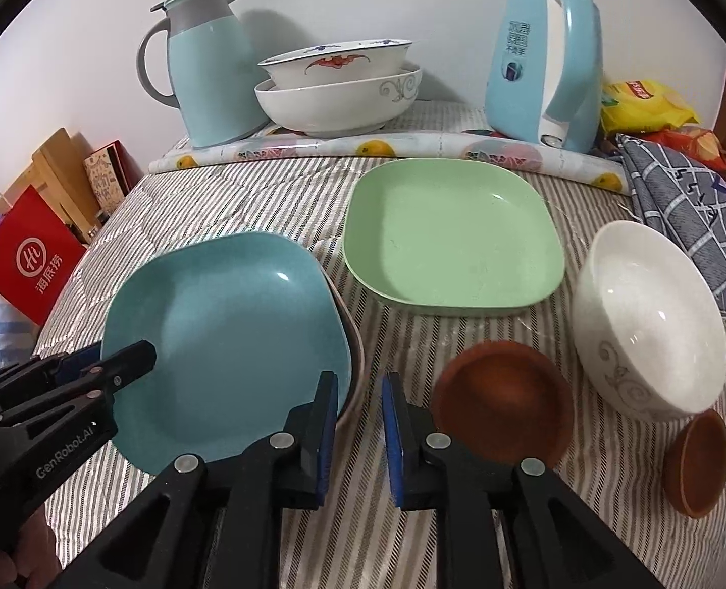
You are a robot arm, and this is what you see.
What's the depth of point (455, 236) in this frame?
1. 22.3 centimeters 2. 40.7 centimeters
1. 22.3 centimeters
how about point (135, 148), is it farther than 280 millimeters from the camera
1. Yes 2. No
1. Yes
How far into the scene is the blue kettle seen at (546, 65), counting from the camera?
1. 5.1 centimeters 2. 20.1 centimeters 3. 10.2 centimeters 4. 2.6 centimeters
2. 20.1 centimeters
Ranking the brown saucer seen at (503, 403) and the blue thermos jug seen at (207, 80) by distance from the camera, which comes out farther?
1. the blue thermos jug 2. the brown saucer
1. the blue thermos jug
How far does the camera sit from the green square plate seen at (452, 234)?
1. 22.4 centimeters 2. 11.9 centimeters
1. 22.4 centimeters
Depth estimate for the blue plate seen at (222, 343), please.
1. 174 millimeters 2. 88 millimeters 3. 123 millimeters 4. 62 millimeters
1. 174 millimeters
